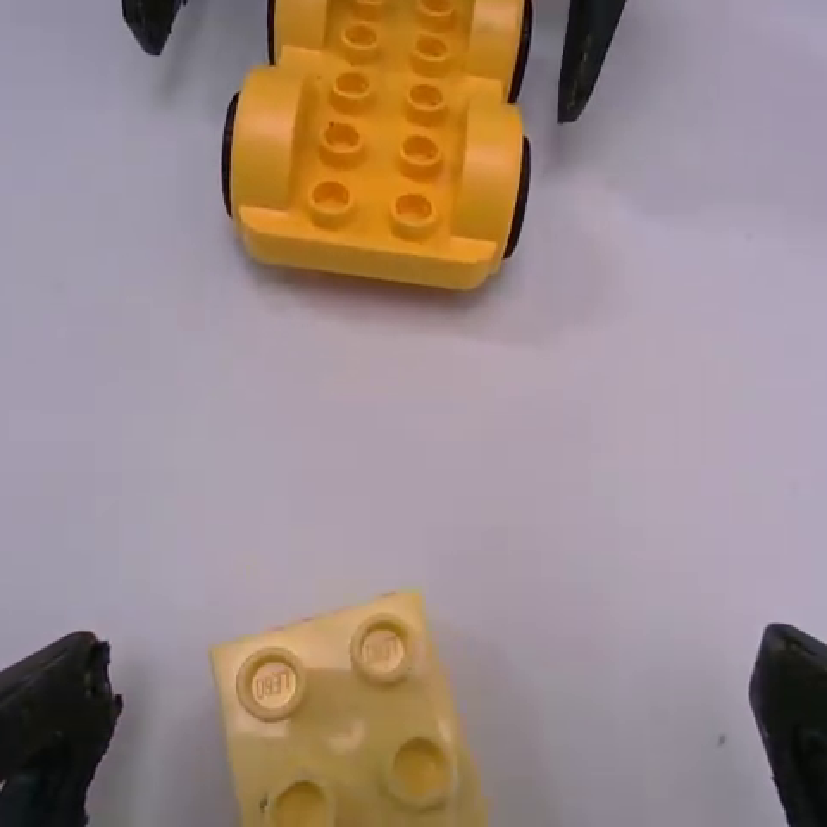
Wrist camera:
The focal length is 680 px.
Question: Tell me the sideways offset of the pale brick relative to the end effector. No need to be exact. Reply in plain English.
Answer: 13 millimetres left, approximately.

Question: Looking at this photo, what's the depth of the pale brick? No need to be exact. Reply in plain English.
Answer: 96 millimetres or so.

